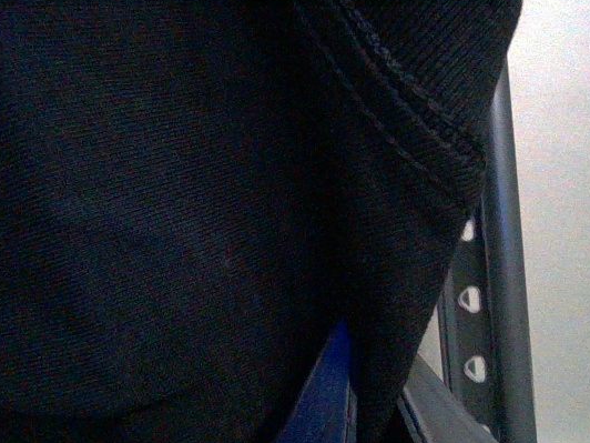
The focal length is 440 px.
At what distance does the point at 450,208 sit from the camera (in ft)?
0.22

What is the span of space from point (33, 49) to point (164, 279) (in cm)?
5.0

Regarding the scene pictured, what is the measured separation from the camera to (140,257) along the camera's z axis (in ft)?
0.29

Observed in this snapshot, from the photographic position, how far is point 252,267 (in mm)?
93

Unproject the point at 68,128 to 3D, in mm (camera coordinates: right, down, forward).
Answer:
(-43, -18, 86)

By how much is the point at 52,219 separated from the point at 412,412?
73 millimetres

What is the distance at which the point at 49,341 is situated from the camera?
89 mm

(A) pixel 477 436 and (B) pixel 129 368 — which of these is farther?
(B) pixel 129 368

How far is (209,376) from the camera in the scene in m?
0.10

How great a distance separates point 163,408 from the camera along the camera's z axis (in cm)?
9.5

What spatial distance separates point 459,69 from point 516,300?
11.35 inches

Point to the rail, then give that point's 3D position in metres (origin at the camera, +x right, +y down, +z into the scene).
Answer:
(495, 315), at (0.145, 0.068, 0.313)

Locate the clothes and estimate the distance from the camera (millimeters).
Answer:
(180, 170), 89 millimeters

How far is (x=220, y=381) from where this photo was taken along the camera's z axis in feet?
0.31

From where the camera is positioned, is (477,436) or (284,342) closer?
(477,436)

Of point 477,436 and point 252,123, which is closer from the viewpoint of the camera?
point 477,436

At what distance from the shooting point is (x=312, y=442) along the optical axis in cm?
6.2

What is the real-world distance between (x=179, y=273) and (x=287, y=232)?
0.02 meters

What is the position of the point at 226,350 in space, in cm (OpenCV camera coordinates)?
(-1.4, 2.7, 9.4)
